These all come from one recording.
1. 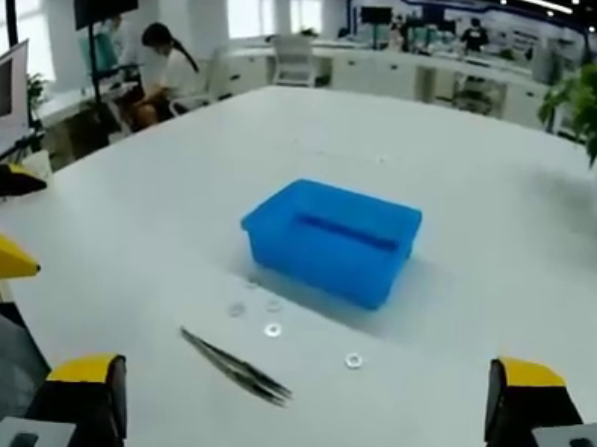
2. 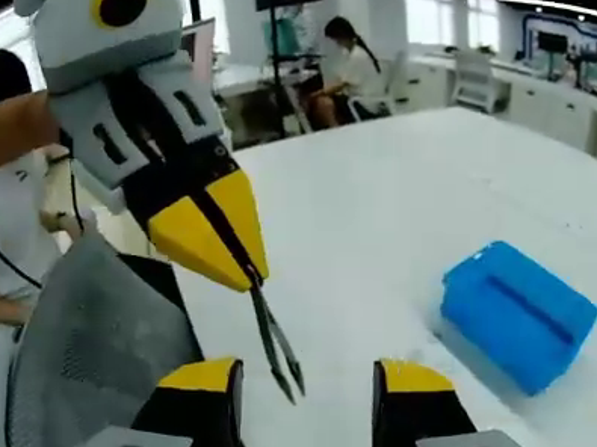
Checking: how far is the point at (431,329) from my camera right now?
around 12.2 inches

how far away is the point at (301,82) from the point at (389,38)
around 94.8 inches

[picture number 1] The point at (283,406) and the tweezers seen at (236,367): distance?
around 2.1 inches

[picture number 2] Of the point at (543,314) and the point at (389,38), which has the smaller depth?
the point at (543,314)

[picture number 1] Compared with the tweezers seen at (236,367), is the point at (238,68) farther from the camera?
yes

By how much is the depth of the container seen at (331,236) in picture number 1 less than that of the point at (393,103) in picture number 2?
71.2 inches

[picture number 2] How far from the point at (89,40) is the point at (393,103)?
around 94.1 inches

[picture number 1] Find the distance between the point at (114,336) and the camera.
around 10.5 inches

